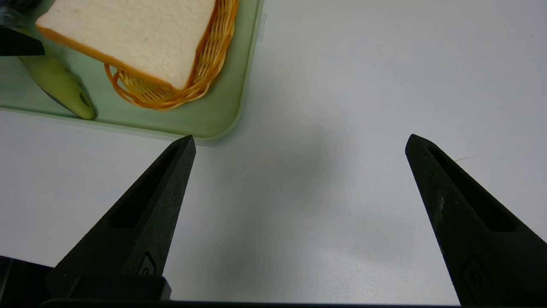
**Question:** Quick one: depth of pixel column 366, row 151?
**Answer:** 9.7 inches

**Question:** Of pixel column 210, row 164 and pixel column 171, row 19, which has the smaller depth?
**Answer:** pixel column 171, row 19

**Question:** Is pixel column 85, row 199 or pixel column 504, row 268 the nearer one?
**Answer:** pixel column 504, row 268

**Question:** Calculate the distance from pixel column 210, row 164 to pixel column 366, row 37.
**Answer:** 7.4 inches

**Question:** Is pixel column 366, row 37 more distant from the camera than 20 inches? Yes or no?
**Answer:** no

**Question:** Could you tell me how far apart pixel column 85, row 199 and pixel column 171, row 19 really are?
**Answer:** 7.5 inches

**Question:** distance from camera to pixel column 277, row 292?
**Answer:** 9.4 inches

